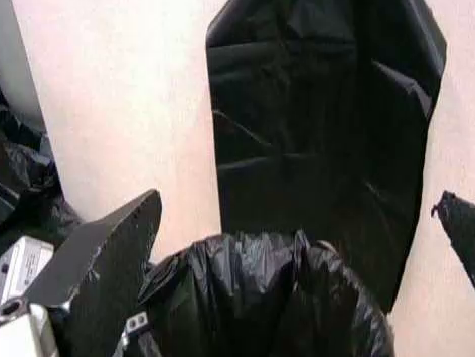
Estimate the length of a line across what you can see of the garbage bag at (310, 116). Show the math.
Actual size ≈ 25.2 cm
Edge pixels: (212, 99), (425, 136)
Size in the image = √((425 - 212)² + (136 - 99)²) = 216 px
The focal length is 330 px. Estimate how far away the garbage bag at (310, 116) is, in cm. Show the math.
Depth = focal length × actual size / size in the image = 330 × 25.2 / 216 = 38.5 cm
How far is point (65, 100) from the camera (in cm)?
65.5
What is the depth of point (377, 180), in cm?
40.4
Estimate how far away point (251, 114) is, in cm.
44.2
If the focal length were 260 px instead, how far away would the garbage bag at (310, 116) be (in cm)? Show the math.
Depth = focal length × actual size / size in the image = 260 × 25.2 / 216 = 30.3 cm
